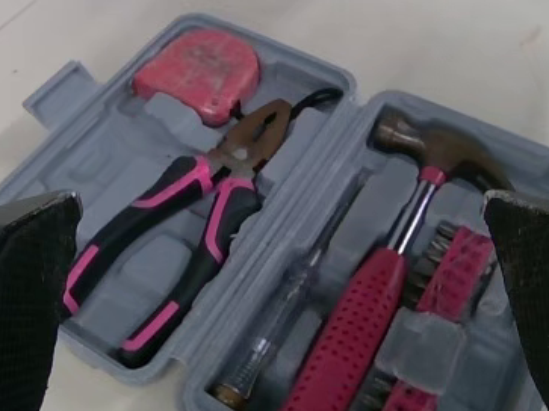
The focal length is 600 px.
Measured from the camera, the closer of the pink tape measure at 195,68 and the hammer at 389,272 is the hammer.
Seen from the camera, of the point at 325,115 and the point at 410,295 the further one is the point at 325,115.
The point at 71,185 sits 295 millimeters from the camera.
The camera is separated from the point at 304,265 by 273 millimeters.
